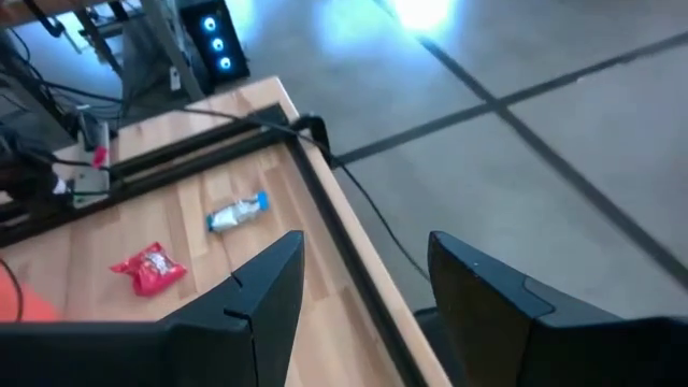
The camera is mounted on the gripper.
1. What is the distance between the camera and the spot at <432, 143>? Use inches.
66.8 in
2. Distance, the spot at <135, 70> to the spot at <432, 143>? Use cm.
176.3 cm
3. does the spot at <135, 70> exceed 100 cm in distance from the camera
yes
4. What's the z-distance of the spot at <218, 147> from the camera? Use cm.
59.2 cm
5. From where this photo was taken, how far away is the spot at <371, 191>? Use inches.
61.3 in
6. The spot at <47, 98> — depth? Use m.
1.424 m
